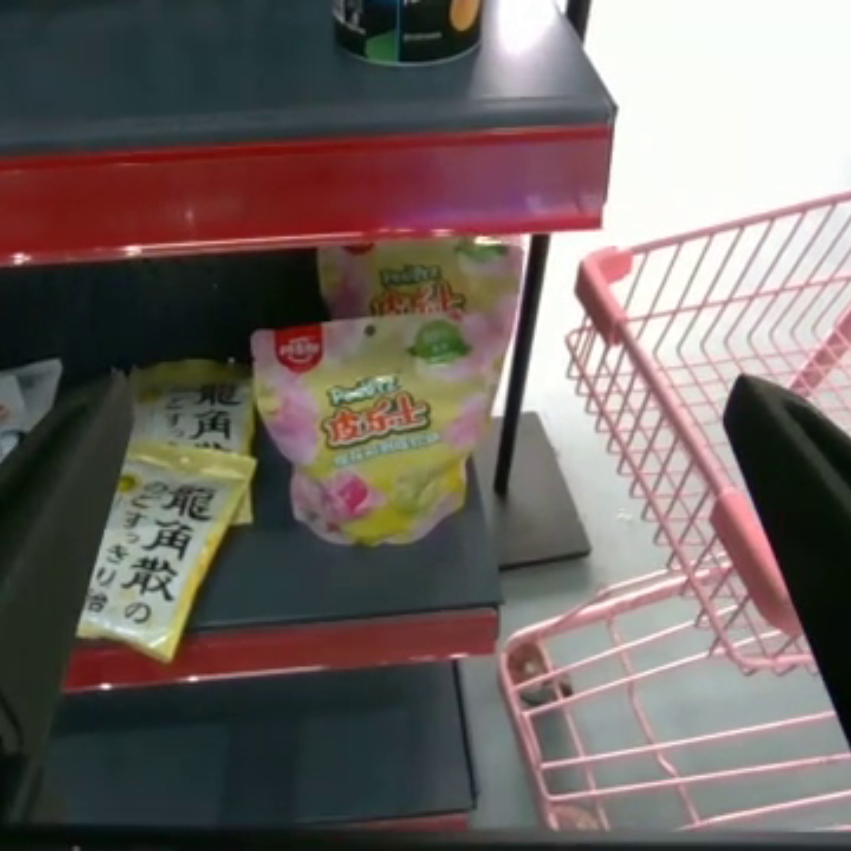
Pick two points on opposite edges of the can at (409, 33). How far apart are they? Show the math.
True size ≈ 5.8 cm
Edge pixels: (336, 33), (478, 33)
Apparent size = 478 - 336 = 142 px
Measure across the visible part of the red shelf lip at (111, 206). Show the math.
True size ≈ 3.9 cm
Edge pixels: (109, 152), (114, 258)
Apparent size = sqrt((114 - 109)^2 + (258 - 152)^2) = 106 px
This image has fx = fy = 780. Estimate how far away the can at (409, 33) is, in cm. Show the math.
Depth = focal length * true size / apparent size = 780 * 5.8 / 142 = 31.9 cm
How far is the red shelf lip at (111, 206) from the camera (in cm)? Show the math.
Depth = focal length * true size / apparent size = 780 * 3.9 / 106 = 28.7 cm
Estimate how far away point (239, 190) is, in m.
0.294
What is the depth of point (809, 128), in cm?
212.1
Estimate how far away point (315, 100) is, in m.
0.296
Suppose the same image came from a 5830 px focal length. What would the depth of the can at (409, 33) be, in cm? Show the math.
Depth = focal length * true size / apparent size = 5830 * 5.8 / 142 = 238.1 cm
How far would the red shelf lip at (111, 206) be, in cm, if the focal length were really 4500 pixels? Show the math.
Depth = focal length * true size / apparent size = 4500 * 3.9 / 106 = 165.6 cm
